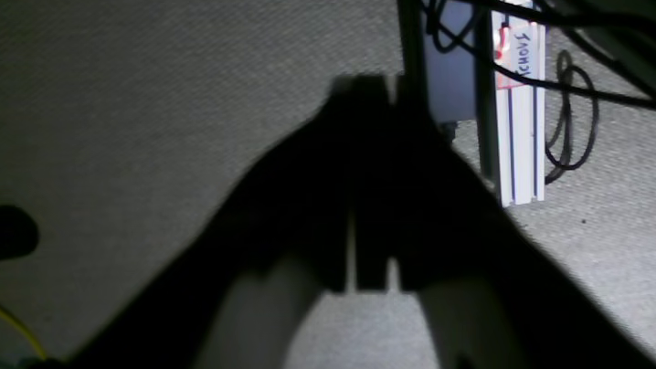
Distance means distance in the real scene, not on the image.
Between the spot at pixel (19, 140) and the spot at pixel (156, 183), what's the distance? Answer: 23 cm
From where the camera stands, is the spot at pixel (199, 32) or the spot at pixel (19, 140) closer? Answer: The spot at pixel (199, 32)
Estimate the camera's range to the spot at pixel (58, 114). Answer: 83 cm
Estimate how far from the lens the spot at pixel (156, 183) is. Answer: 89 cm
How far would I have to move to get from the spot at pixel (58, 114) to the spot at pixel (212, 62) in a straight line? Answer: 27 cm
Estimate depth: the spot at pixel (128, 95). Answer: 81 cm
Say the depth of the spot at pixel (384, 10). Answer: 71 cm
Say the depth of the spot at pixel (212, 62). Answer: 77 cm
